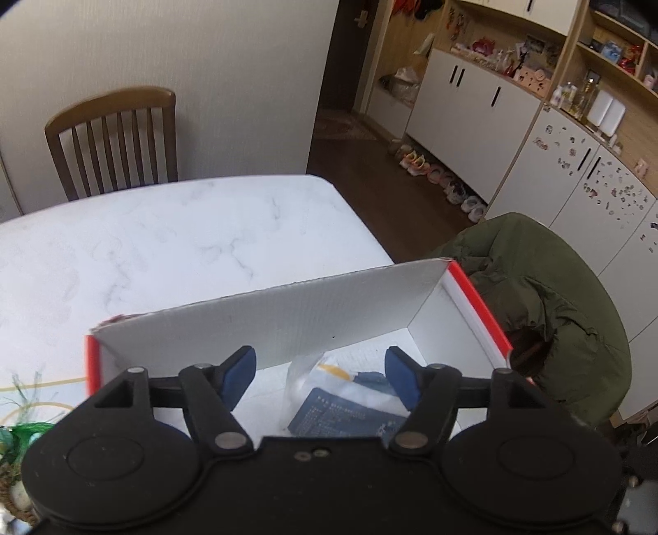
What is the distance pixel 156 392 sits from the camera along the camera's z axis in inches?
3.28

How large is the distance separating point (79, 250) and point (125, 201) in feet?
0.36

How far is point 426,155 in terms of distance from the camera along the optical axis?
2199 mm

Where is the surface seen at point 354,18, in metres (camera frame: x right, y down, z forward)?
(0.275, -2.329, 1.971)

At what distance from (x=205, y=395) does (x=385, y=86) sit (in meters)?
2.93

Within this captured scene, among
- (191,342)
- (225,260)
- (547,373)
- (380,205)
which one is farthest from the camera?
(380,205)

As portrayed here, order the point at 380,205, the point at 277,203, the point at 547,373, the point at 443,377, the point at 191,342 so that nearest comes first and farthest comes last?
the point at 443,377
the point at 191,342
the point at 277,203
the point at 547,373
the point at 380,205

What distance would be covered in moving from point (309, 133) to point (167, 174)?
59.9cm

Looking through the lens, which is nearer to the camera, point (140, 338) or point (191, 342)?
point (140, 338)

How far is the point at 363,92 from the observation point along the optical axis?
2.55 metres

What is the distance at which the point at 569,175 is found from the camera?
1.17 metres

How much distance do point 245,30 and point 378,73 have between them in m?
2.13

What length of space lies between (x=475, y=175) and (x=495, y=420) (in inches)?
83.31

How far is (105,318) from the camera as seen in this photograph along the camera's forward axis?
10.38 inches

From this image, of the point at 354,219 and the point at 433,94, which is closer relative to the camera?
the point at 354,219

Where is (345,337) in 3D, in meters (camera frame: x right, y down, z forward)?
(0.021, 0.053, 0.285)

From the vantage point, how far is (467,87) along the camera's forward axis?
158.2 cm

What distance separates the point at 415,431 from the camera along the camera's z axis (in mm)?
64

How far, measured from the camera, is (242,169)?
1182mm

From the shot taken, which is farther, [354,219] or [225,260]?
[354,219]

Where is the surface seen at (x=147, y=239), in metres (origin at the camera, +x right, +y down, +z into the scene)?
(-0.224, -0.053, 0.342)

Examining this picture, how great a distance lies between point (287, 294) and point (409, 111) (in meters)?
2.52

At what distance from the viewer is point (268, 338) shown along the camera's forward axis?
0.23 meters
